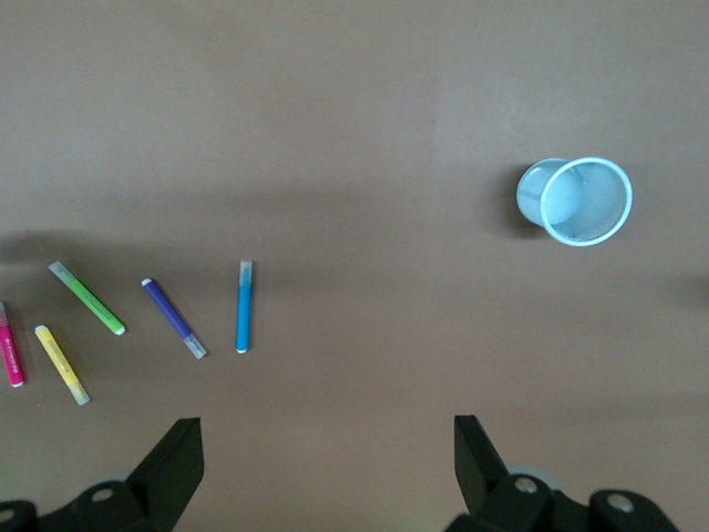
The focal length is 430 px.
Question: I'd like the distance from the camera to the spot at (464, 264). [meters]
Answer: About 0.550 m.

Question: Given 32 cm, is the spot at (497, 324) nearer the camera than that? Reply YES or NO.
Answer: NO.

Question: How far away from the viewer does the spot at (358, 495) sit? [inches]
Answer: Around 25.8 in.

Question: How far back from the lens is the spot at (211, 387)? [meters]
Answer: Around 0.626 m.

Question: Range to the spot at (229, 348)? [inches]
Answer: Roughly 23.9 in from the viewpoint.

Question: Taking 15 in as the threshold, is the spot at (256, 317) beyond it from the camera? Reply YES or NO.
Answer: YES.

